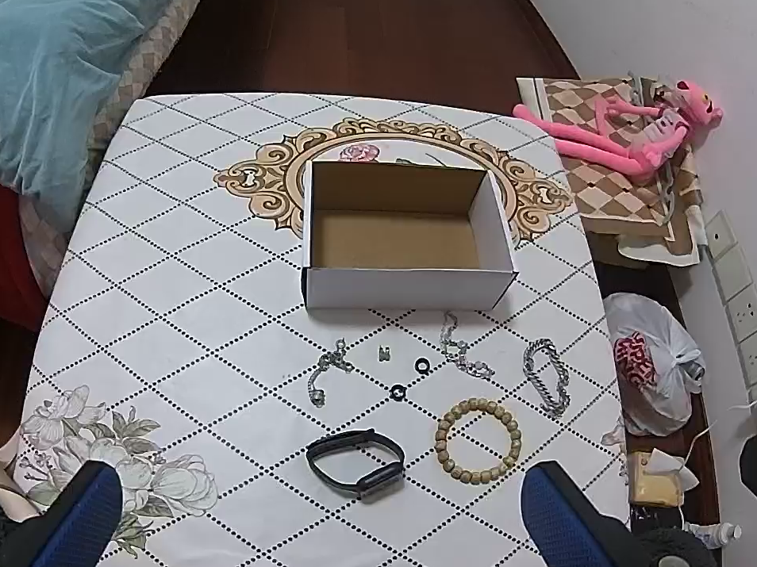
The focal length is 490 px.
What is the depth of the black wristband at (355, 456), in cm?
39.2
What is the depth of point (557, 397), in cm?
41.2
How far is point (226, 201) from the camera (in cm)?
50.0
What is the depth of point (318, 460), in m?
0.39
